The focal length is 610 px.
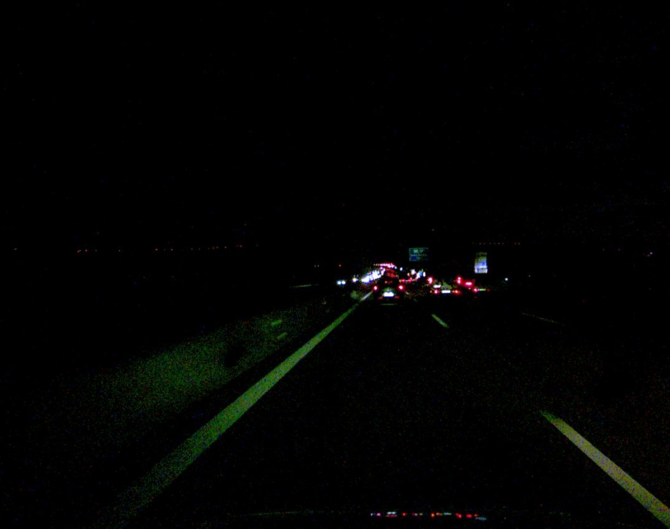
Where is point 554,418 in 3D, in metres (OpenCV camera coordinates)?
(2.28, 1.59, 6.19)

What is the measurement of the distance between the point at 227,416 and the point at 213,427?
19.1 inches

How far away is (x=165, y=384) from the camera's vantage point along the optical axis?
23.5 ft

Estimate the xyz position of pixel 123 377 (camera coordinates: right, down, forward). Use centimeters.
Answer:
(-206, 111, 617)

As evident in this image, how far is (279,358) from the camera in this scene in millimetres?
11746

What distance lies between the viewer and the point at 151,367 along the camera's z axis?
675cm

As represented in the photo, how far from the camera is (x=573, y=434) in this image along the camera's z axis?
561cm

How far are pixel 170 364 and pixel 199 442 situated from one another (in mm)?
1895

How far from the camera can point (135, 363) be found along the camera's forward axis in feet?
21.5

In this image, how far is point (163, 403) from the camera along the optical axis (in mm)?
6796

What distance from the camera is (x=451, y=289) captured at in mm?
37119

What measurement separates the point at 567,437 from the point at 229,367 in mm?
5387

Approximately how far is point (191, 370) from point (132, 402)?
5.71ft

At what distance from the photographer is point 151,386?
6.81m

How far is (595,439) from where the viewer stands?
17.8ft

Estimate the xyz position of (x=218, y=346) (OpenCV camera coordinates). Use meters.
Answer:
(-1.76, 1.25, 9.50)
